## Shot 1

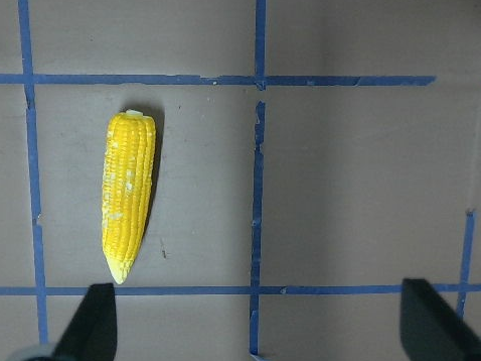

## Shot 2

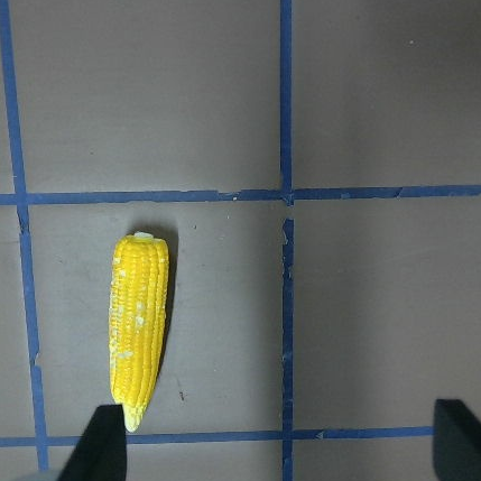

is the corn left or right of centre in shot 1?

Left.

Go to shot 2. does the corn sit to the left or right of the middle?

Left.

